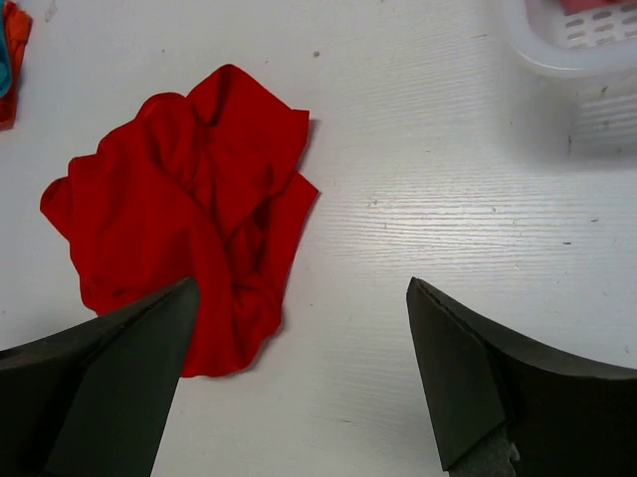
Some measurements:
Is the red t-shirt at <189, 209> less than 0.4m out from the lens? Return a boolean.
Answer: true
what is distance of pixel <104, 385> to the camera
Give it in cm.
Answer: 8.5cm
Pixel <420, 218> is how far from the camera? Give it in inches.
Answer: 11.9in
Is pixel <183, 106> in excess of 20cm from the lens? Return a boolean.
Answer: true
